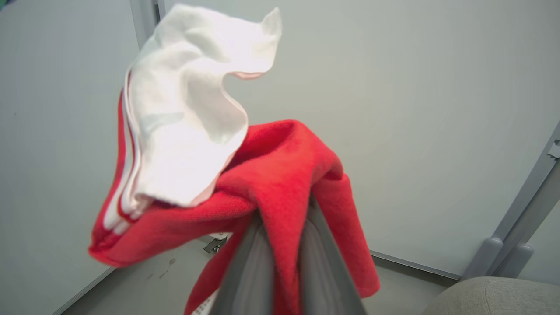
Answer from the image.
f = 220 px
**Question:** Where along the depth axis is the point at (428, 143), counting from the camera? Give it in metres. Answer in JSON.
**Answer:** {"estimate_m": 0.495}

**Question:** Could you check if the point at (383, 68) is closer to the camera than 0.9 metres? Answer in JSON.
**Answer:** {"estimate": true}

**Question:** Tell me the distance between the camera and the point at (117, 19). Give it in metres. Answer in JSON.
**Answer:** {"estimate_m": 0.461}

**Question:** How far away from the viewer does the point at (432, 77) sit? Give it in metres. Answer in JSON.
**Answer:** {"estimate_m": 0.442}

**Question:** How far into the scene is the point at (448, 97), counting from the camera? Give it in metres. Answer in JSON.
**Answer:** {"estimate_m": 0.446}

